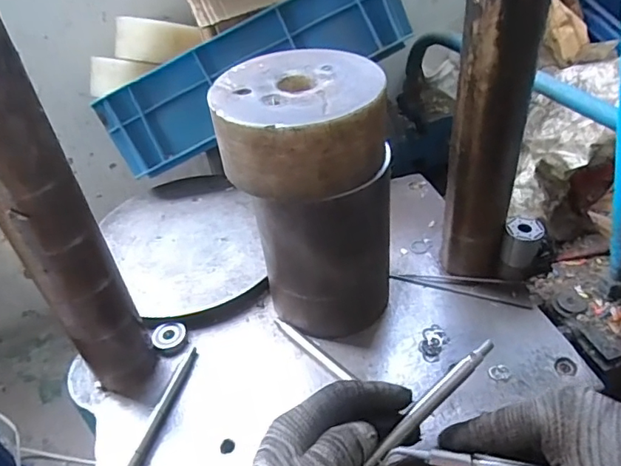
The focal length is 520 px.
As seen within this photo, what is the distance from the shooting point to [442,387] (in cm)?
34.8

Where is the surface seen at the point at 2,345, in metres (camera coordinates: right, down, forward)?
(-0.682, 0.248, 1.146)

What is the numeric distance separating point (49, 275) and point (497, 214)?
0.42 m

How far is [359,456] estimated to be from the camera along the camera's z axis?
30.0 cm

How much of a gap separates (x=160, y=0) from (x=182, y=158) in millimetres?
324

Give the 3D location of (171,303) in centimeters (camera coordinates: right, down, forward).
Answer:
(-15.4, 7.8, 57.2)

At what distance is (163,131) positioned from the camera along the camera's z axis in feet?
2.32

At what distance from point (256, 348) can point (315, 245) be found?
6.07 inches

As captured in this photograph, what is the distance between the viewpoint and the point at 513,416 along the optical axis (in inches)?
12.75

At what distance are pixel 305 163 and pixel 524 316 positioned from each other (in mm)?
305

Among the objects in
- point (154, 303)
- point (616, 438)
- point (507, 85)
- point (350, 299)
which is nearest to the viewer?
point (616, 438)

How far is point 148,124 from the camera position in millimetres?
696

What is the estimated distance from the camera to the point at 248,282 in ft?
1.95

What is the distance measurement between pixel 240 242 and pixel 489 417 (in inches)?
15.03

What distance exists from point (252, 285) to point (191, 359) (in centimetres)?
10.7

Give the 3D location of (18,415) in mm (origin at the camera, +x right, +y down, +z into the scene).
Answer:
(-557, 347, 986)

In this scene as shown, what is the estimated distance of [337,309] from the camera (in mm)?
516

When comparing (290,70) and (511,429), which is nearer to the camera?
(511,429)

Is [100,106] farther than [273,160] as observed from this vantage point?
Yes

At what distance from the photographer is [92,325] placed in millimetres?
459

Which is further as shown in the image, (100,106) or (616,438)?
(100,106)

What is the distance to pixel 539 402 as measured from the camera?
320mm

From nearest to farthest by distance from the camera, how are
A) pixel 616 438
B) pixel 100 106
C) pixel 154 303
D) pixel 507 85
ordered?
pixel 616 438 < pixel 507 85 < pixel 154 303 < pixel 100 106
